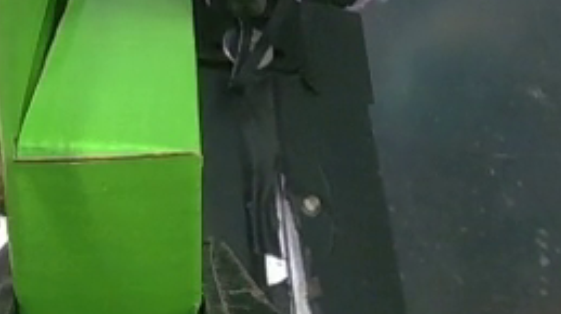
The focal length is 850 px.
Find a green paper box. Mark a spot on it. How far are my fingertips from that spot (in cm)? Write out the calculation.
Where the fingertips would meet: pixel (121, 256), depth ≈ 14.9 cm
Green paper box: pixel (92, 35), depth ≈ 13.5 cm
Ahead = object depth - fingertip depth = 13.5 - 14.9 = -1.4 cm
Right of the fingertips ≈ -0.4 cm
Down from the fingertips ≈ -3.7 cm
Distance = sqrt(ahead^2 + right^2 + down^2) = sqrt((-1.4)^2 + (-0.4)^2 + (-3.7)^2) = 4.0 cm
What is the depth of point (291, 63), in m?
0.489
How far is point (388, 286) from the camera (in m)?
0.439
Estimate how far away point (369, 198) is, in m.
0.462
